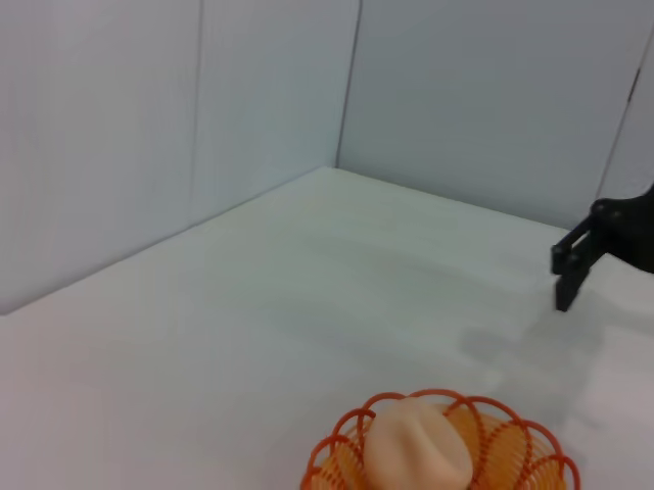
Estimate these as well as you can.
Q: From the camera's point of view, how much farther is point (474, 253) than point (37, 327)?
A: 27.5 cm.
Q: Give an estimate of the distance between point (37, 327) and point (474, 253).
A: 48.5 cm.
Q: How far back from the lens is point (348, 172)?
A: 98.0 cm.
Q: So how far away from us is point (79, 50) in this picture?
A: 47.7 cm.
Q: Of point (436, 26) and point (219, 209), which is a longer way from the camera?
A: Point (436, 26).
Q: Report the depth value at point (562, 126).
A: 85.4 cm.
